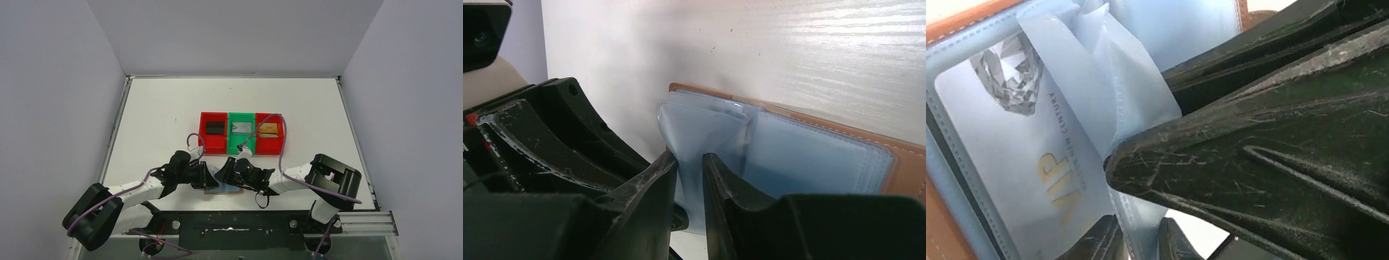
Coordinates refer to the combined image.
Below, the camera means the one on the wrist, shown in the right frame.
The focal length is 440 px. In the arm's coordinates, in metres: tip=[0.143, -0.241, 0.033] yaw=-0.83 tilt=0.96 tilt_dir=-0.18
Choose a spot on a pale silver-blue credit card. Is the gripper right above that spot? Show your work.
Pale silver-blue credit card: pixel (1023, 154)
Going straight down, the gripper lands at: (1141, 223)
Error right in the picture ≈ -0.027 m
Error up in the picture ≈ 0.026 m
Picture right, in the arm's axes = (cos(yaw), sin(yaw)) = (cos(-0.83), sin(-0.83)) = (0.675, -0.738)
Picture up, in the arm's axes = (-sin(yaw), cos(yaw)) = (0.738, 0.675)
Move = error right · picture right + error up · picture up = -0.027 · (0.675, -0.738) + 0.026 · (0.738, 0.675) = (0.001, 0.037) m
New position = tip + move = (0.143, -0.241) + (0.001, 0.037) = (0.144, -0.204) m
Distance to move = √(0.001² + 0.037²) = 0.037 m
Lined up (within 0.02 m)? 0.037 ≥ 0.02, so no
